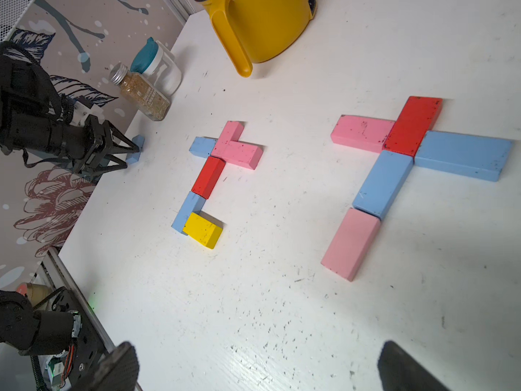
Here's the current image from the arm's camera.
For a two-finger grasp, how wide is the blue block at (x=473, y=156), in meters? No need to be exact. 0.03 m
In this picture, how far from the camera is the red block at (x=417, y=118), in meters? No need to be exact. 0.24 m
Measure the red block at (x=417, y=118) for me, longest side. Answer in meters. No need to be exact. 0.06 m
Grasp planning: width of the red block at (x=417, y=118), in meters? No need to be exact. 0.03 m
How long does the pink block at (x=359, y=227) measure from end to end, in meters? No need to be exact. 0.06 m
